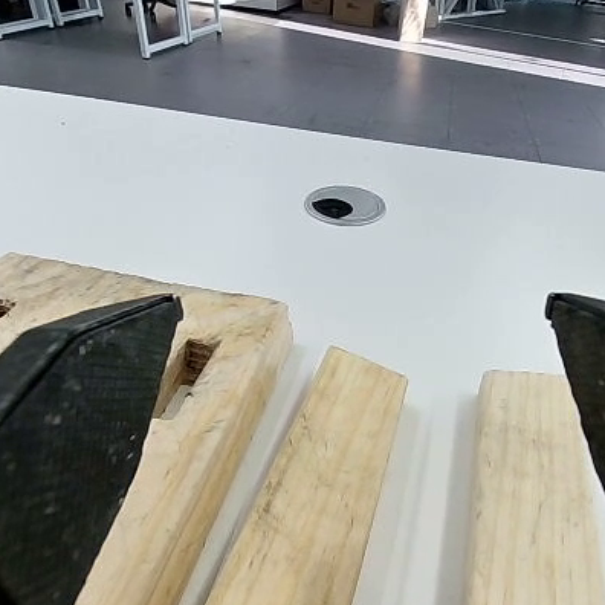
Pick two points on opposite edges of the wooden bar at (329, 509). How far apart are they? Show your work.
Physical span ~ 3.5 cm
Endpoints: (268, 480), (370, 528)
Apparent span = sqrt((370 - 268)**2 + (528 - 480)**2) = 113 px
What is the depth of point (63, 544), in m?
0.062
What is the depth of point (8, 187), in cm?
31.7
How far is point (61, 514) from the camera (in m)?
0.063
